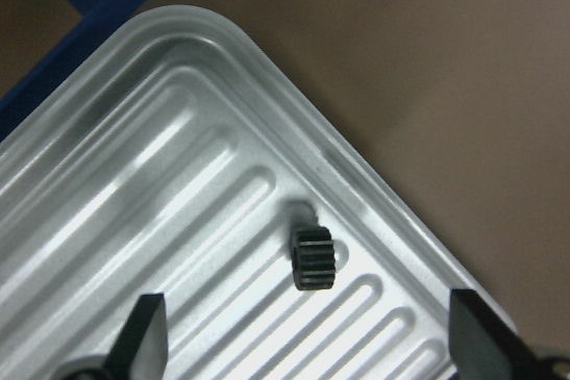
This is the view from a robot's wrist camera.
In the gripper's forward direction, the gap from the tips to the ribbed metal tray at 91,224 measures 13 millimeters.
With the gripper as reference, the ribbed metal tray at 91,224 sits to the left.
